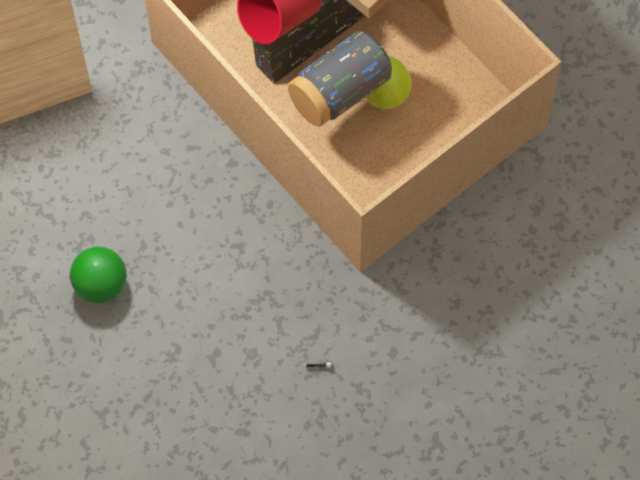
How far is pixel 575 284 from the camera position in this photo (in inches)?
100.02

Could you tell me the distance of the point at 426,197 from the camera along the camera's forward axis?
8.214 feet

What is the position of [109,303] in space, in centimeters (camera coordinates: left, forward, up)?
(24.9, 253.5, -7.5)

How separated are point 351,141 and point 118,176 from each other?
28.6cm

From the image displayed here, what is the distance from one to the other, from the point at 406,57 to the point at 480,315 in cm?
34.9

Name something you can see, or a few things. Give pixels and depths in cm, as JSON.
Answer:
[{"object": "jar", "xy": [340, 79], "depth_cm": 249.5}]

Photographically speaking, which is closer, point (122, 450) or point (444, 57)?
point (122, 450)

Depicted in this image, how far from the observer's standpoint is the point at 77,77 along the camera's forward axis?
259.2 centimetres

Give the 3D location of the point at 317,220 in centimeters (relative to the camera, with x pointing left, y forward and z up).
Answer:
(0.3, 255.7, 2.3)

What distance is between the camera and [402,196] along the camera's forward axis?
2.44 metres

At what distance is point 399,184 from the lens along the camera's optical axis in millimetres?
2406

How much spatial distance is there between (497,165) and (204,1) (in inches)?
16.48

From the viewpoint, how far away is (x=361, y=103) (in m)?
2.63

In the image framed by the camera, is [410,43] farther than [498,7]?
Yes

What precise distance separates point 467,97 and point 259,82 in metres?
0.26

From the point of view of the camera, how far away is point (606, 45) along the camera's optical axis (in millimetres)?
2661

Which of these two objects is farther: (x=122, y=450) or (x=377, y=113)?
(x=377, y=113)

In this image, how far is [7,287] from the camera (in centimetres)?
254.4
